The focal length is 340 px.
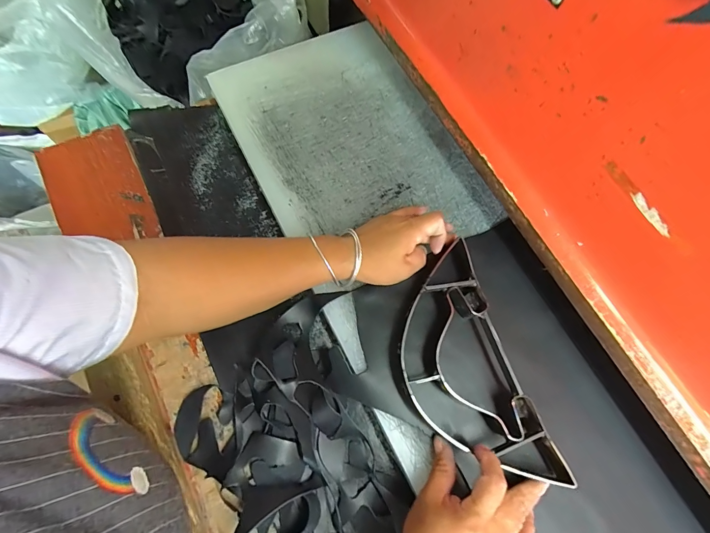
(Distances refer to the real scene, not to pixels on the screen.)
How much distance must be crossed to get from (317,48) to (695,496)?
0.805m

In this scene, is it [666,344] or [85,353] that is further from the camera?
[666,344]

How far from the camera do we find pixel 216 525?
34.2 cm

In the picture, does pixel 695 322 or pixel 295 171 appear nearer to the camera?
pixel 695 322

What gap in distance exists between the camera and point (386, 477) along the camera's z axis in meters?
0.378

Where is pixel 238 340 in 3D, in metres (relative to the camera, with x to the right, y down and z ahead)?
(-0.136, 0.086, 0.397)

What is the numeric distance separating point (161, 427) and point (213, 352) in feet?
0.280

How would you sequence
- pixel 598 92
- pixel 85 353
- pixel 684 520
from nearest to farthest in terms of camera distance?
pixel 85 353, pixel 598 92, pixel 684 520

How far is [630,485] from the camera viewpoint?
1.182 feet

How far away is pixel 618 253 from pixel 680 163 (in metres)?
0.101

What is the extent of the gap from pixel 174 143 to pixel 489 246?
0.439m

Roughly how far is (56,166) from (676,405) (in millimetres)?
737

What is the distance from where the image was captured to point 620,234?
0.312 meters

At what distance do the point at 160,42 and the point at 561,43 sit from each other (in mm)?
640

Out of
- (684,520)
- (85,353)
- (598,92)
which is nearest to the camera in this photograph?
(85,353)

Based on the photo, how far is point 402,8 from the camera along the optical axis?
44.6cm

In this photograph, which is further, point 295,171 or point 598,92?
point 295,171

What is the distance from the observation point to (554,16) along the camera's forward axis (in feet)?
0.915

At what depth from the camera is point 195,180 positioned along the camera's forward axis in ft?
1.511

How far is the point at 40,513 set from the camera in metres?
0.158

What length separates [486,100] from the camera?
1.221ft

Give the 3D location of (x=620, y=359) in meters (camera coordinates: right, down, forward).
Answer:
(0.265, 0.093, 0.341)

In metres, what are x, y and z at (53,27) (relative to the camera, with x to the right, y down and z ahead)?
(-0.467, -0.369, 0.528)
